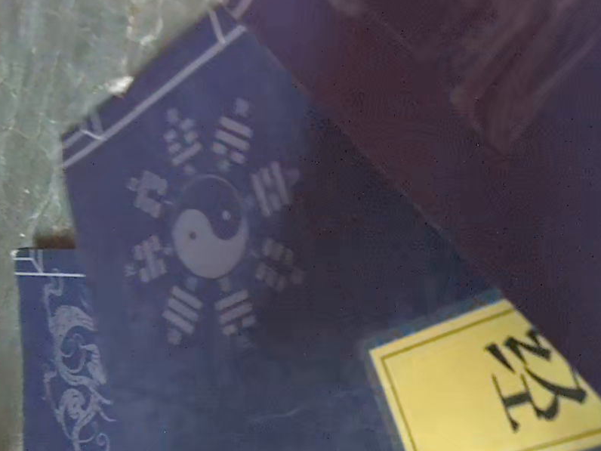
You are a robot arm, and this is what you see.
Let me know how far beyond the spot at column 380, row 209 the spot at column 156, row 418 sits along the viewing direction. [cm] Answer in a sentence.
How much farther the spot at column 156, row 418 is than the spot at column 380, row 209 from the camera: 3.5 centimeters.
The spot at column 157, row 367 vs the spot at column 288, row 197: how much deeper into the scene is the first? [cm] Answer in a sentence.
How much farther the spot at column 157, row 367 is than the spot at column 288, row 197 from the camera: 2.3 centimeters.
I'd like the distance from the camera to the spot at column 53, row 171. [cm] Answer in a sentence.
The spot at column 53, row 171 sits 21.2 centimeters from the camera.
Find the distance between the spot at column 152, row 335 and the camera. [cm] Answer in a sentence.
From where the picture was taken, the spot at column 152, row 335 is about 14.0 centimeters away.
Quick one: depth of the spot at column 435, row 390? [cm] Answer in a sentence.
Measured from the camera, the spot at column 435, row 390 is 9.8 centimeters away.
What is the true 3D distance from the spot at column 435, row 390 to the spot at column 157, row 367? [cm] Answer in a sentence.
distance from the spot at column 435, row 390 to the spot at column 157, row 367 is roughly 7.5 centimeters
